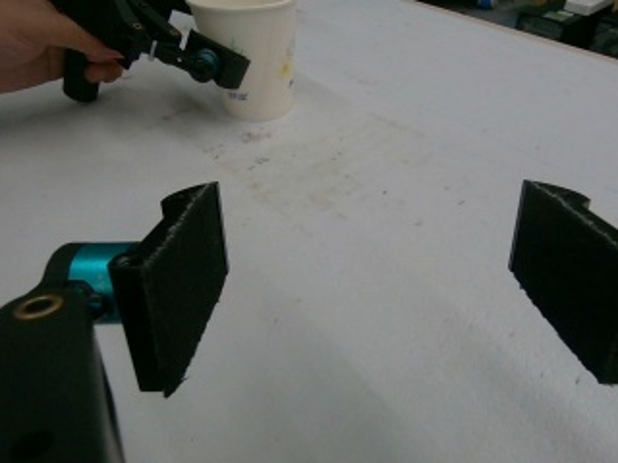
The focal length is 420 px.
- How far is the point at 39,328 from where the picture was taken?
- approximately 6.5 cm
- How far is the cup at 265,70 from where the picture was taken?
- approximately 28.5 cm
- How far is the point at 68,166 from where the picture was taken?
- approximately 27.8 cm
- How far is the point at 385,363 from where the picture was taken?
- approximately 16.8 cm
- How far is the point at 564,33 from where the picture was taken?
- approximately 131.5 cm
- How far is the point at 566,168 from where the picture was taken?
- approximately 25.7 cm
